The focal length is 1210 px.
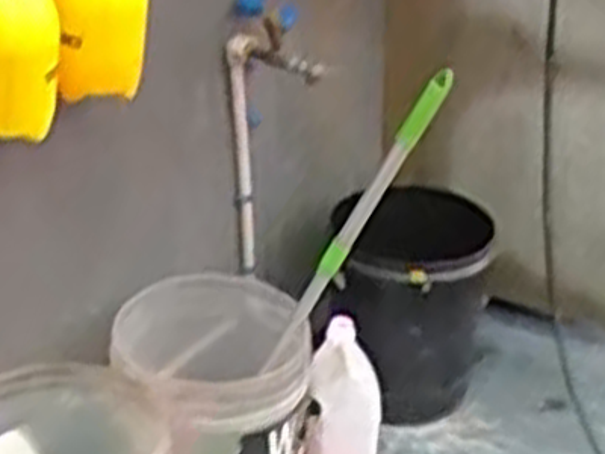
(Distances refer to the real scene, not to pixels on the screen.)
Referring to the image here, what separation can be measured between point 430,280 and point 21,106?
0.912 meters

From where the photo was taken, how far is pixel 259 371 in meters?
1.946

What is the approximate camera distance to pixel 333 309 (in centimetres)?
205.4

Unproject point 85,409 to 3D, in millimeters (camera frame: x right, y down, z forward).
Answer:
(-314, 263, 1739)

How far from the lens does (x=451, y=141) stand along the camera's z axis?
2.379 metres

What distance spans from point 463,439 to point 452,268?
39.0cm

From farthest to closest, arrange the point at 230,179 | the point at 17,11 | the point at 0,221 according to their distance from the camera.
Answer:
1. the point at 230,179
2. the point at 0,221
3. the point at 17,11

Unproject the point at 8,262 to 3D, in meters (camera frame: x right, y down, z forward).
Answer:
(-0.424, 0.052, 1.749)

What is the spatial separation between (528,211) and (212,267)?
589mm

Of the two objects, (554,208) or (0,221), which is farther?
(554,208)

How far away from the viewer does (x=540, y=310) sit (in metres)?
2.409

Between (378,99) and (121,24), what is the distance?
735 mm

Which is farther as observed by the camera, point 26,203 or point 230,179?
point 230,179

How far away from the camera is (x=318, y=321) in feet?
6.582

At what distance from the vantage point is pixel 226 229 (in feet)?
7.196

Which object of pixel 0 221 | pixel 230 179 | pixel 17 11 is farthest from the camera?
pixel 230 179

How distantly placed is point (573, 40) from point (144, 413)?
0.889 m

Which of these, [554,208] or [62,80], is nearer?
[62,80]

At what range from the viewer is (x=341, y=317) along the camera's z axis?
2052 millimetres

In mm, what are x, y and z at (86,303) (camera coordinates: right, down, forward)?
(-327, 116, 1838)

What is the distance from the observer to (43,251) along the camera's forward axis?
1.786 meters

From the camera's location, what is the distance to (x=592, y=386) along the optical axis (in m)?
2.534

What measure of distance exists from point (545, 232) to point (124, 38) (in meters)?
0.965
